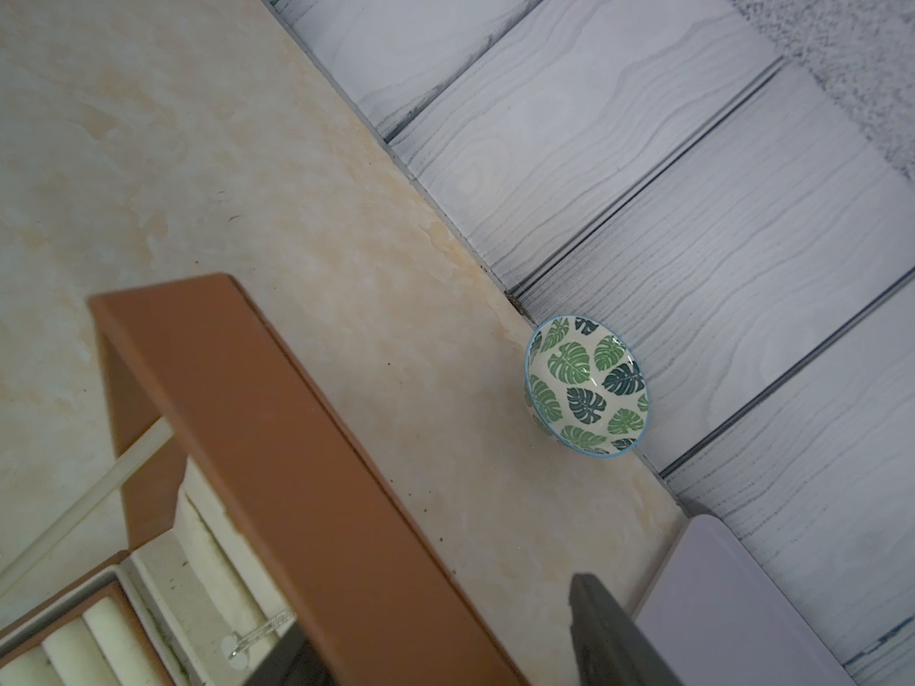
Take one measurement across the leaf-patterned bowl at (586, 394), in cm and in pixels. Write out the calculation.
Actual size ~ 10.4 cm
Edge pixels: (525, 385), (645, 385)
Size in the image = 645 - 525 = 120 px
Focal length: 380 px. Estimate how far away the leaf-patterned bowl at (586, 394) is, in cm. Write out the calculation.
Distance from the camera = focal length * actual size / size in the image = 380 * 10.4 / 120 = 32.9 cm
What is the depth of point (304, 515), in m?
0.07
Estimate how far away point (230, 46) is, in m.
0.40
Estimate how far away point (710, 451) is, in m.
0.34
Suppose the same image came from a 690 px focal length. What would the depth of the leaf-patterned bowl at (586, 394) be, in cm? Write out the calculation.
Distance from the camera = focal length * actual size / size in the image = 690 * 10.4 / 120 = 59.8 cm
